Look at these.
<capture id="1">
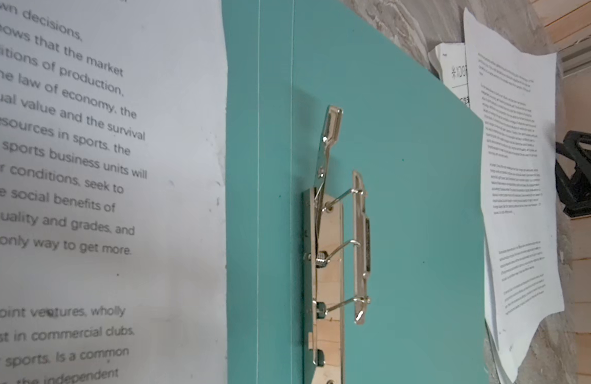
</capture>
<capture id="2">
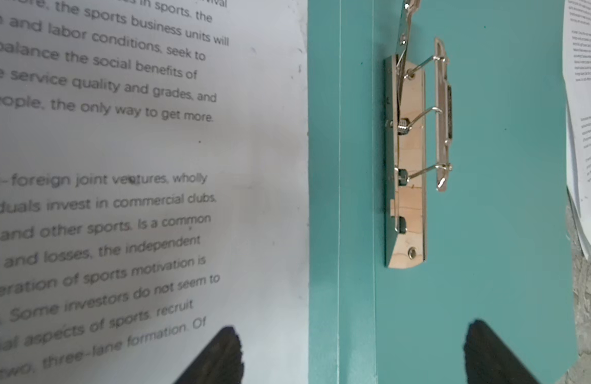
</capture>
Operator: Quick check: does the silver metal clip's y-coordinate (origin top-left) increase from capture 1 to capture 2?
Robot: No.
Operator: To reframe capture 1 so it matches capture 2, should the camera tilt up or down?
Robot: Down.
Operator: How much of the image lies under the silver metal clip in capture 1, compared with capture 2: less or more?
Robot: Less.
